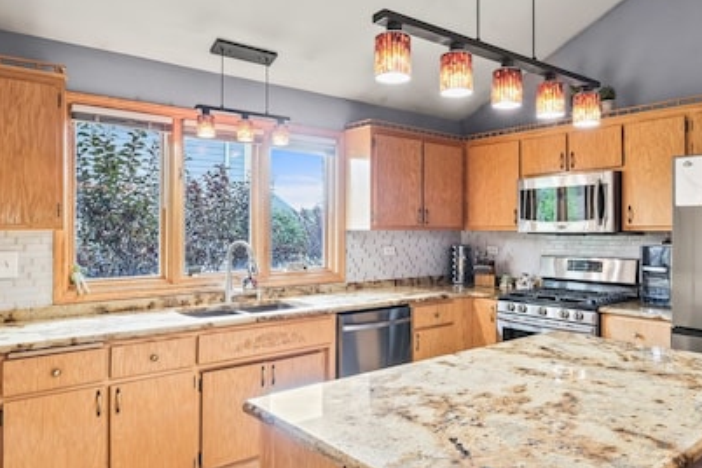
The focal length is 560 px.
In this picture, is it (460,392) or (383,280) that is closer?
(460,392)

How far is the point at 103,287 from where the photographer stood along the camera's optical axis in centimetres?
346

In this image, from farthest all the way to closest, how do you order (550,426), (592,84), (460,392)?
(592,84), (460,392), (550,426)

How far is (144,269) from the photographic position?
12.0 ft

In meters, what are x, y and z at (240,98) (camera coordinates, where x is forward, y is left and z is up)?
(3.90, 0.75, 0.93)

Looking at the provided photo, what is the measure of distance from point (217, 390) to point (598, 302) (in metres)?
2.41

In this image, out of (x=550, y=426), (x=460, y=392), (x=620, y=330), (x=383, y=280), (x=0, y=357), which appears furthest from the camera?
(x=383, y=280)

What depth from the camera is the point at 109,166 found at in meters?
3.52

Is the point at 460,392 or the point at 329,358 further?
the point at 329,358

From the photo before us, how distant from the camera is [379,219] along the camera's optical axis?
4.26 meters

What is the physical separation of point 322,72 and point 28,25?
1774mm

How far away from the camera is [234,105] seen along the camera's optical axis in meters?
3.89

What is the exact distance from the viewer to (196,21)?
3255mm

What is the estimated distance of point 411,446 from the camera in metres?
1.26

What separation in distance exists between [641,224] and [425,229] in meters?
1.70

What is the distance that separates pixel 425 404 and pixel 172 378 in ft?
6.05

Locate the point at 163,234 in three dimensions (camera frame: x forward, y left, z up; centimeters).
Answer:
(369, 119, 0)

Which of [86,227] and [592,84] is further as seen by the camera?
[86,227]

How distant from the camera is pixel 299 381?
11.4 feet

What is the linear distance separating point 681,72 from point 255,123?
2.94 meters

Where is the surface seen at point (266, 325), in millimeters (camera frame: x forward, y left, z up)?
(3335, 482, -527)

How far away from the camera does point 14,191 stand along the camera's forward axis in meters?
2.81

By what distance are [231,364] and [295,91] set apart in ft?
6.65
